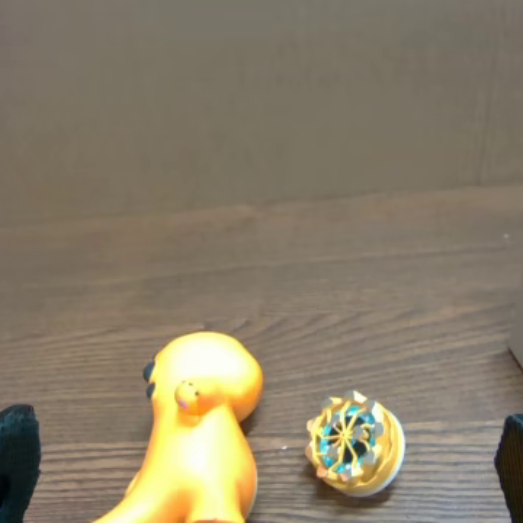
Input: In this photo, which edge of the orange dinosaur toy at x=193, y=484 faces toward the small round gold toy at x=355, y=449: right or left?
Output: right
Input: Seen from the reverse side of a transparent slide of this photo, which side of the orange dinosaur toy at x=193, y=484 is the small round gold toy at x=355, y=449 on: left or right?
Output: left
